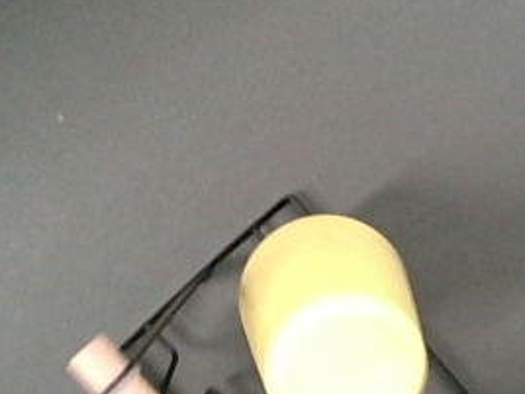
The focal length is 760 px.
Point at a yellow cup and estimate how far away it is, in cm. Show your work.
Pixel: (328, 310)
Opposite edges: (255, 356), (412, 304)
Size in pixels = √((412 − 255)² + (356 − 304)²) = 165 px
Physical size ≈ 5.8 cm
Distance = focal length × physical size / size in pixels = 760 × 5.8 / 165 = 26.7 cm
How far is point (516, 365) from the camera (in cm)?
42.1
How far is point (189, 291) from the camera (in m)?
0.406
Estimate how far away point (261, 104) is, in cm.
39.3
